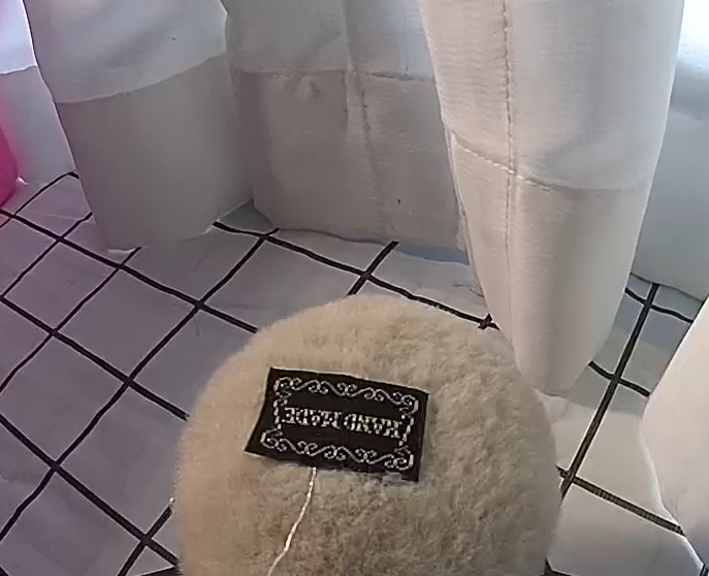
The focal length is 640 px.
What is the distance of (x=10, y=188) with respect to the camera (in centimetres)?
30.6

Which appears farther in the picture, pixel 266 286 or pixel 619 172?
pixel 266 286

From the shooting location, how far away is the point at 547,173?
136mm

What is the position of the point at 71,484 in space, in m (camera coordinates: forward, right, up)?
(0.184, -0.091, -0.061)

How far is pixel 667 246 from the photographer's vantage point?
0.206 m

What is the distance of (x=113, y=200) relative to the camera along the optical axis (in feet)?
0.799

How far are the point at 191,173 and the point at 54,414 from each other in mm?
105

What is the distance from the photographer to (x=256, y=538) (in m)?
0.082

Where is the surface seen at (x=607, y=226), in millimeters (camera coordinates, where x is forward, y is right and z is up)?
(145, 60, 16)

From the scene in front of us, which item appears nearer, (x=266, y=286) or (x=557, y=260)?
(x=557, y=260)

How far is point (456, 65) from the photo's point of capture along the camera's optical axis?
0.439 ft

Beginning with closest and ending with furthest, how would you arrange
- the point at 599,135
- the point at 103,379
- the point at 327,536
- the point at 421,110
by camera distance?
the point at 327,536
the point at 599,135
the point at 421,110
the point at 103,379

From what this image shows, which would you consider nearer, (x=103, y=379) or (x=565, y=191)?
(x=565, y=191)

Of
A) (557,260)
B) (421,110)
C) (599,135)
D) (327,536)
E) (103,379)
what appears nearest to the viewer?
(327,536)

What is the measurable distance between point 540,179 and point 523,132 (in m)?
0.012

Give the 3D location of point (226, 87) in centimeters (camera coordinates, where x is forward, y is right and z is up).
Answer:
(22.8, -4.7, 7.6)

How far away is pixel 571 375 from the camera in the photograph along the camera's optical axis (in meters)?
0.182

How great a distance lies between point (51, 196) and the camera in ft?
0.989

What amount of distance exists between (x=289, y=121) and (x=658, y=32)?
0.431ft

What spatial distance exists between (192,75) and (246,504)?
17.9 centimetres

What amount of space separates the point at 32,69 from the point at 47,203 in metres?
0.070

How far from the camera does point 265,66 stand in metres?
0.204

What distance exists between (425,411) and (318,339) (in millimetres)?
21
